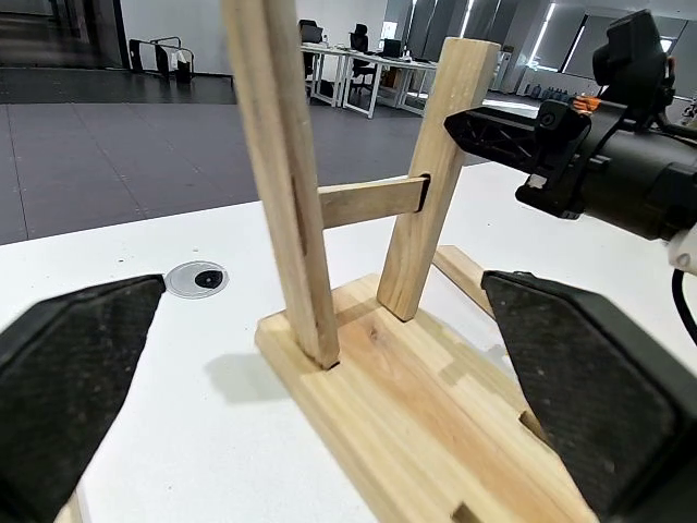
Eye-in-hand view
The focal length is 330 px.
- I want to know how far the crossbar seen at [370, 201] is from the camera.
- 22.6 cm
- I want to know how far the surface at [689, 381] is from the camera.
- 4.9 cm
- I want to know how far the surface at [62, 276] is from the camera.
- 30.6 cm
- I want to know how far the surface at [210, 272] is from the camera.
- 34.4 cm
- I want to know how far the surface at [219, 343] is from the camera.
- 27.1 cm
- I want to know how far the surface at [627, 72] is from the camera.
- 17.0 cm
